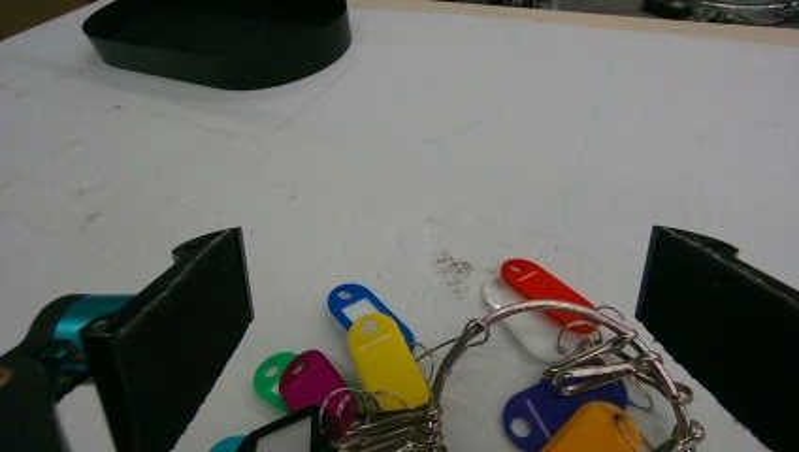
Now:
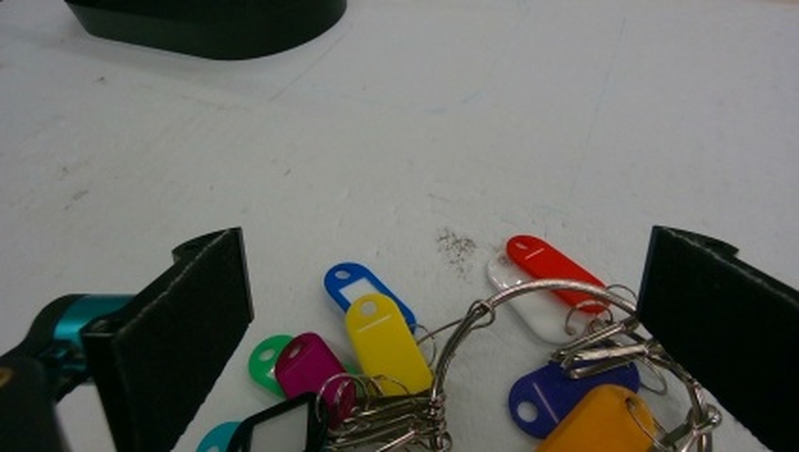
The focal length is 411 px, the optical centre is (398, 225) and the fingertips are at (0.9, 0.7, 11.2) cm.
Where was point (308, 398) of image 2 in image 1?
[311, 411]
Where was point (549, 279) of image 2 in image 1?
[541, 300]
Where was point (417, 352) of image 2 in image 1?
[415, 369]
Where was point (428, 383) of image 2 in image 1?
[426, 398]
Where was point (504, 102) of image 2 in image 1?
[499, 133]
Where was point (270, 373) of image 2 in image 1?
[274, 389]
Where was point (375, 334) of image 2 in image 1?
[376, 351]
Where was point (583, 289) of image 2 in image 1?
[574, 309]
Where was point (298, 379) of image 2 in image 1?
[301, 394]
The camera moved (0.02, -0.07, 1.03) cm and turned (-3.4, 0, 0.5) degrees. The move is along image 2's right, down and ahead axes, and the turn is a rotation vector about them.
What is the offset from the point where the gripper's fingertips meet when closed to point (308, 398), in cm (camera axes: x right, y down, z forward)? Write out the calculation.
In image 1: (311, 411)
Lens distortion: small
With the camera's turn undone = (311, 411) rotated by (3.4, 0, -0.5) degrees = (315, 383)
Disparity in y = 383 − 398 = -15 px
Pixels from centre = 383 − 225 = 158 px
Depth = (focal length × move down − pixels from centre × move ahead) / disparity = (411 × (-0.07) − 158 × 1.03) / (-15) = (-28.77 − 162.74) / (-15) = -191.51 / (-15) = 12.8 cm
Right of the camera = (x − centre x) × depth / focal length = (308 − 398) × 12.8 / 411 = -2.8 cm
Down from the camera = (y − centre y) × depth / focal length = (398 − 225) × 12.8 / 411 = 5.4 cm
Offset = (right, down, depth) − fingertips = (-2.8, 5.4, 12.8) − (0.9, 0.7, 11.2) = (-3.7, 4.7, 1.6) cm
Is that point where the fingertips would close? no
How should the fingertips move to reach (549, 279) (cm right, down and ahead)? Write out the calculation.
In image 1: (541, 300)
Lens distortion: small
With the camera's turn undone = (541, 300) rotated by (3.4, 0, -0.5) degrees = (540, 274)
Disparity in x = 540 − 549 = -9 px, too small to triangulate
Estimated depth ≈ 16.3 cm
Right of the camera = (x − centre x) × depth / focal length = (549 − 398) × 16.3 / 411 = 6.0 cm
Down from the camera = (y − centre y) × depth / focal length = (279 − 225) × 16.3 / 411 = 2.1 cm
Offset = (right, down, depth) − fingertips = (6.0, 2.1, 16.3) − (0.9, 0.7, 11.2) = (5.1, 1.4, 5.1) cm
Is that point where the fingertips would close? no
